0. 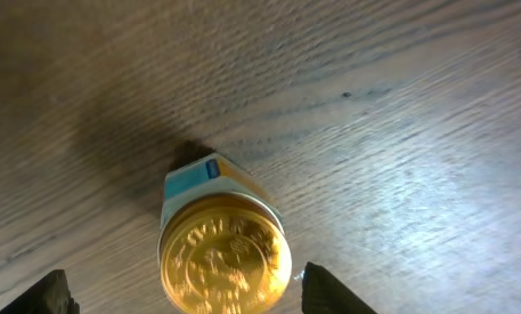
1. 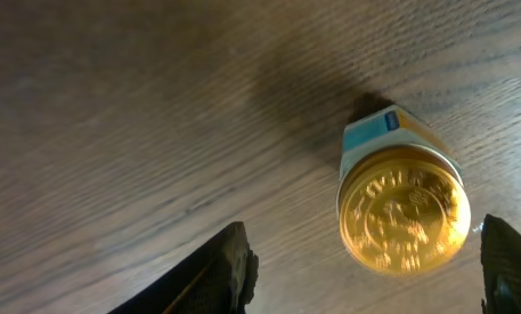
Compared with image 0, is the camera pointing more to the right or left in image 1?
left
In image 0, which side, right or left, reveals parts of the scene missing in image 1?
right
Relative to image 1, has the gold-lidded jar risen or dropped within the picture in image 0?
dropped
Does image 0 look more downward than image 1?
no
